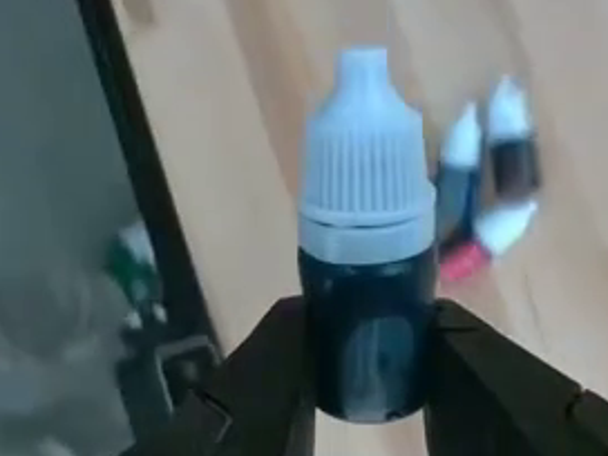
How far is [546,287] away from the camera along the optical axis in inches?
12.04

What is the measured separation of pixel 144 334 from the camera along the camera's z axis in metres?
0.34

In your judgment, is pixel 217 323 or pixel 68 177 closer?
pixel 217 323

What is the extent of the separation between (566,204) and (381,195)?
0.24 m

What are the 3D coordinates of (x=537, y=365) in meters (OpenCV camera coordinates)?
(0.027, 0.016, 0.084)

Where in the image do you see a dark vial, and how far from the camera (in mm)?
(363, 314), 89 mm

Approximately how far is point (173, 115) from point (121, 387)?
0.14 metres

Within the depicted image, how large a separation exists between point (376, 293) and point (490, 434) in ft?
0.07

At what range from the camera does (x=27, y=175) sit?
147.5 centimetres

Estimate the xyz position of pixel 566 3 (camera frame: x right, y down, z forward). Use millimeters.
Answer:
(110, -94, 300)

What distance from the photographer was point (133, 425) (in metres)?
0.32

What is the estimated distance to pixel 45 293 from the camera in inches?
57.25

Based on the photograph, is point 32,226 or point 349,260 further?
point 32,226

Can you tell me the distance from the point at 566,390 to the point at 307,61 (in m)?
0.29

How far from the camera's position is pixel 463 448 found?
0.305 feet

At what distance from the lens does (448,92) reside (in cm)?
32.0

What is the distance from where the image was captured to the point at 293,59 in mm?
349

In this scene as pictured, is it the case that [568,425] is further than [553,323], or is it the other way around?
[553,323]
